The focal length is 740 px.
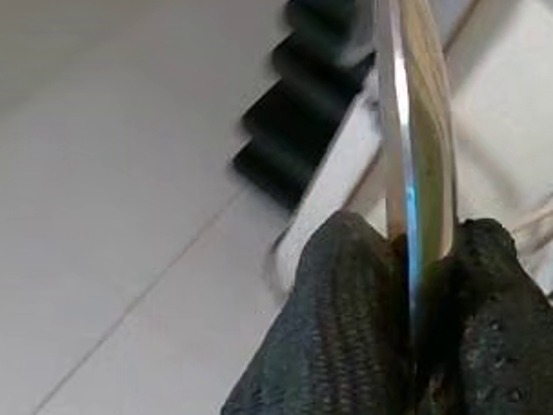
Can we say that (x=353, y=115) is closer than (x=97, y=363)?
Yes

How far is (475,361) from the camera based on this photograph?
67 mm

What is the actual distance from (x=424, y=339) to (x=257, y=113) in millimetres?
716

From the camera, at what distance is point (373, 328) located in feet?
0.232

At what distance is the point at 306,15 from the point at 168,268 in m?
0.367

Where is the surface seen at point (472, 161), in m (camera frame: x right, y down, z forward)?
(0.164, -0.038, 0.596)

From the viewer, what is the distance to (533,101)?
511 millimetres

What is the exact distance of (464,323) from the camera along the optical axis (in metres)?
0.073

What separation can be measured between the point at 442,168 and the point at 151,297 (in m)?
0.807

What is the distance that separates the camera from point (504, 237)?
0.085m

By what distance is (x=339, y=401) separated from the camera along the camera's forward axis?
0.062 m

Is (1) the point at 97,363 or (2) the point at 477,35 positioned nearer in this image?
(2) the point at 477,35

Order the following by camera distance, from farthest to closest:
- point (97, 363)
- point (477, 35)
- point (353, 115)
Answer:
1. point (97, 363)
2. point (353, 115)
3. point (477, 35)

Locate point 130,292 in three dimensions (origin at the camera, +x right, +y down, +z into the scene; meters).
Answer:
(-0.167, 0.098, 0.866)

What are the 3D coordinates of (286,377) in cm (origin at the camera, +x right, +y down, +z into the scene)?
(0.1, 1.5, 6.6)

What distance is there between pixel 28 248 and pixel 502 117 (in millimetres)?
582

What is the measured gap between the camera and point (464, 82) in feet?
1.789

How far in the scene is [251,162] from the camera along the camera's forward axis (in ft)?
2.780

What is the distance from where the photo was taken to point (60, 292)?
862mm

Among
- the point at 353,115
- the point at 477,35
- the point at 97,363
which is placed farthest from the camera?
the point at 97,363

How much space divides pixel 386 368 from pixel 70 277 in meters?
0.841
